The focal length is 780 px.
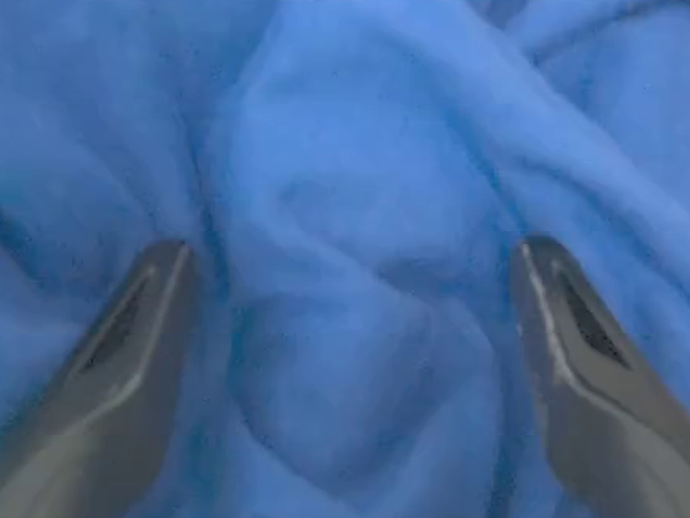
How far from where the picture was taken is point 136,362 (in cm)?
8.4

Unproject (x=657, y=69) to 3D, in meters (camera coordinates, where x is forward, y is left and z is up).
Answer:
(0.126, -0.052, 0.031)

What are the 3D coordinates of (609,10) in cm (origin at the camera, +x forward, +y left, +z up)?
(13.2, -4.6, 4.4)

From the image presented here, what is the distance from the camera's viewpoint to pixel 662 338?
0.342 feet

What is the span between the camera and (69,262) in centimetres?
9.9

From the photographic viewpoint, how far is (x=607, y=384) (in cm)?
7.8

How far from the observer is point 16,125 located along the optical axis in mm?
93

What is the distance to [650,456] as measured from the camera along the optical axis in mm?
71

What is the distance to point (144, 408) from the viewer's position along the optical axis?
0.275 ft

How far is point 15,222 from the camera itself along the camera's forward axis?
95 millimetres

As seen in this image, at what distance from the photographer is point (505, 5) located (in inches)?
5.50
